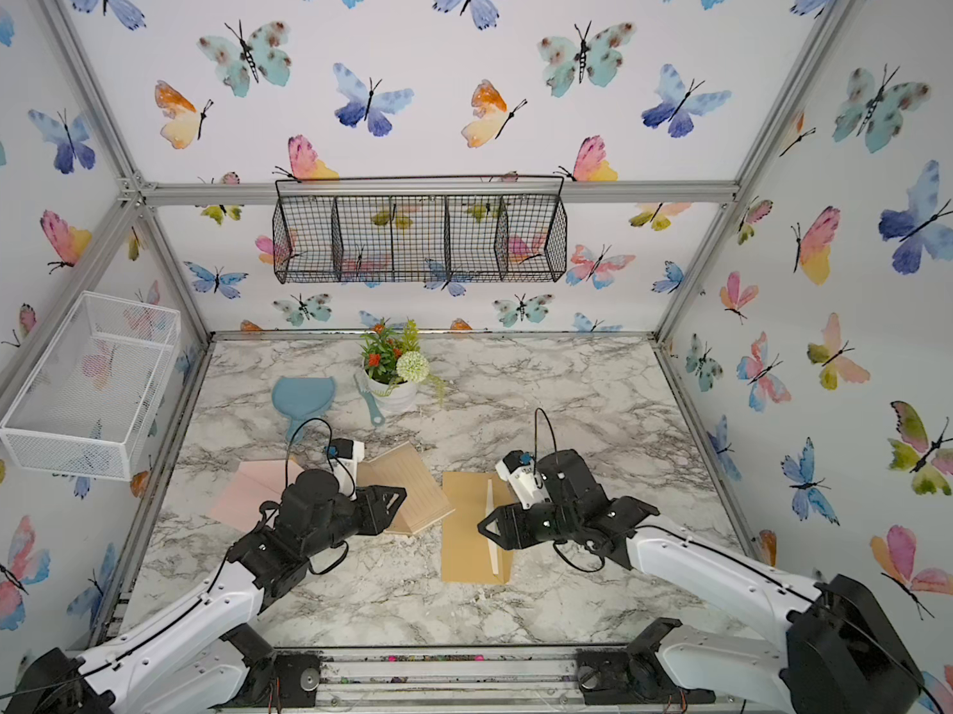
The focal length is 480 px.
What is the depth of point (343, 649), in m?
0.79
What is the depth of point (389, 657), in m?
0.79
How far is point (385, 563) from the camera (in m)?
0.88
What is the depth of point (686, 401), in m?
1.17
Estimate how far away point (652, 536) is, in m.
0.57
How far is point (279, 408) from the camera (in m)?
1.09
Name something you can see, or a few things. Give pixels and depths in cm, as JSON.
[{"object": "white pot with flowers", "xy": [393, 364], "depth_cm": 97.3}, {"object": "aluminium front rail", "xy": [530, 677], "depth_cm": 76.7}]
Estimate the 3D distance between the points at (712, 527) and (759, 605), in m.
0.52
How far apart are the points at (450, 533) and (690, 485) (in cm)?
50.0
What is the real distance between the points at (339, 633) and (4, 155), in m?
0.88
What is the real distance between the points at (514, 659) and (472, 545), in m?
0.19
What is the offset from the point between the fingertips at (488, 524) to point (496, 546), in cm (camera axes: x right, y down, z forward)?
2.5, 5.8, 5.9
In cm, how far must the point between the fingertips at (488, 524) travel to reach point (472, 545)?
8.7
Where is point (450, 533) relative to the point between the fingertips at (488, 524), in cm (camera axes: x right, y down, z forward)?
-5.7, 3.9, 8.0
